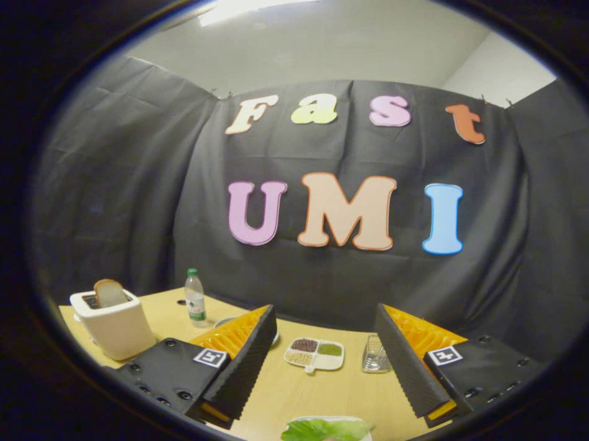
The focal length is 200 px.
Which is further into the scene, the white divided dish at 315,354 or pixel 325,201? pixel 325,201
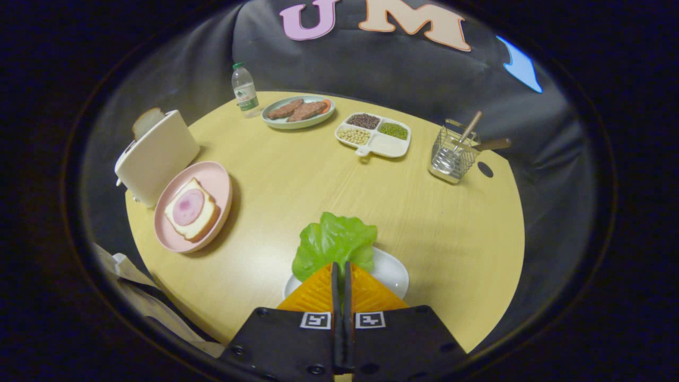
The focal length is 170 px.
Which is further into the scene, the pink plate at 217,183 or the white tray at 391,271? the pink plate
